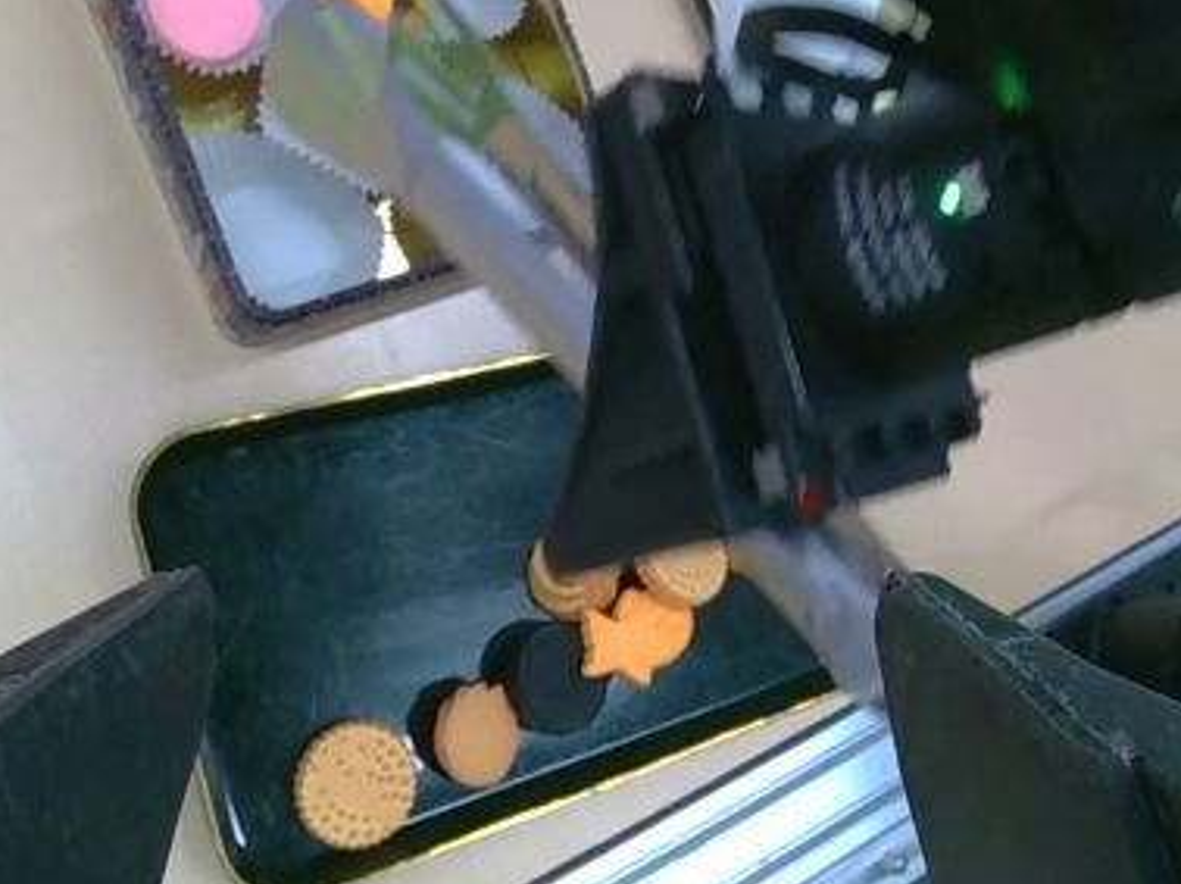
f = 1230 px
1. Ignore everything else; how wide is the orange cookie seen at (357, 773)? Answer in centimetres. Number only.
4.7
2. Guess how far the pink cookie seen at (204, 7) is from the lens. Answer in centimetres. Number only.
47.5
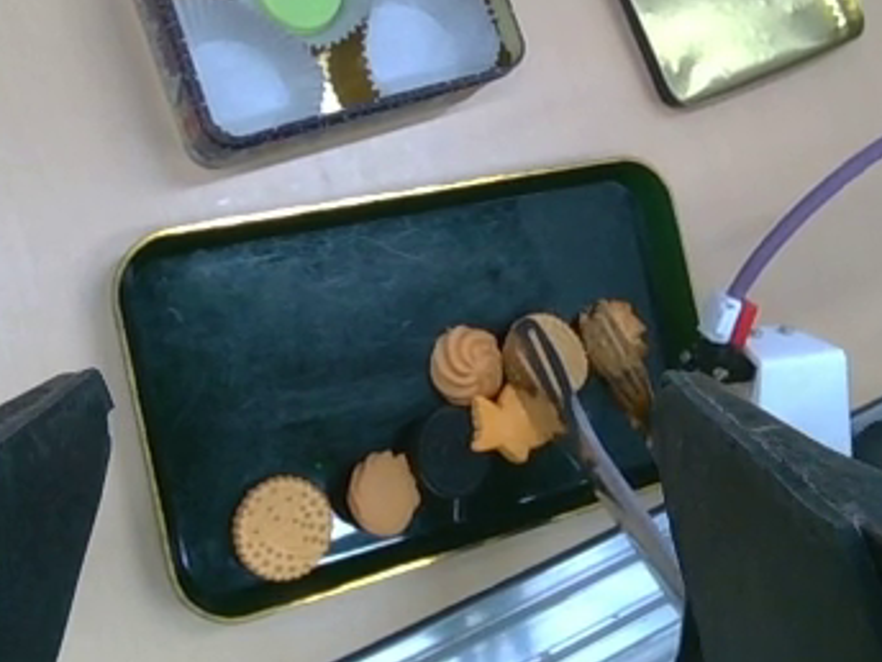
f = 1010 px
3. Guess how far the orange cookie seen at (285, 517) is from the lens. Answer in centimetres. Number only.
47.3
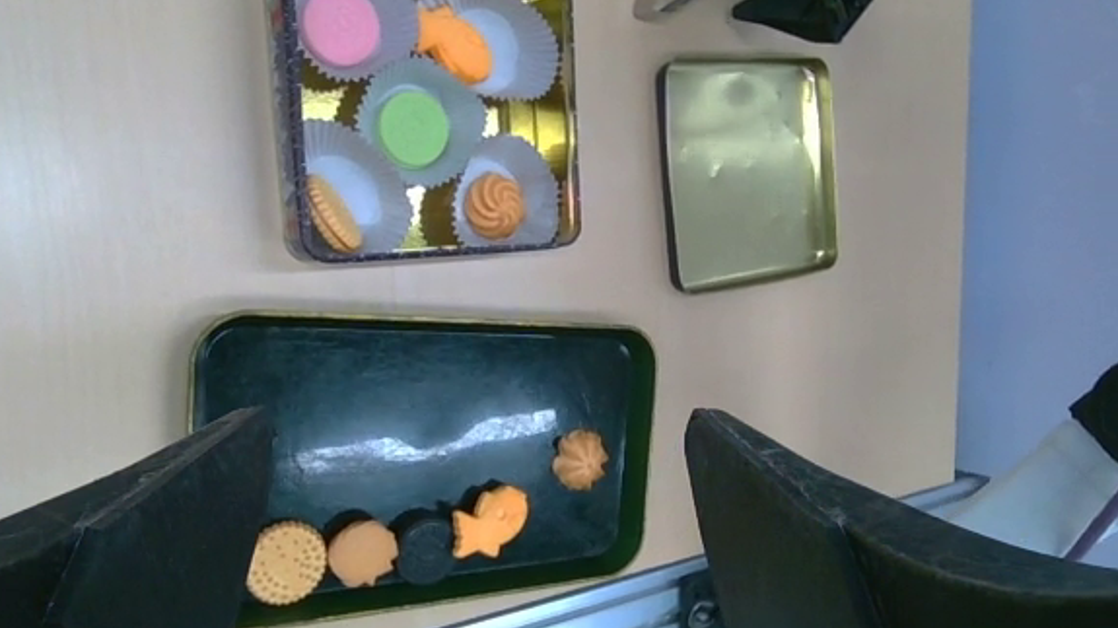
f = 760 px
4. Guess how far the gold tin seen at (743, 121) is from the lens. Answer in centimetres. Number only.
59.4
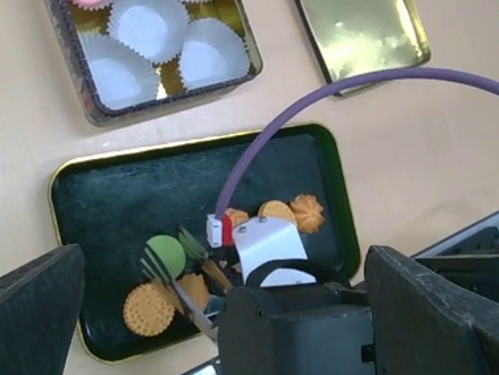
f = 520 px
5. Guess how far the orange cookie seen at (148, 310) is from the lens. Answer in centimetres. Number only.
47.1
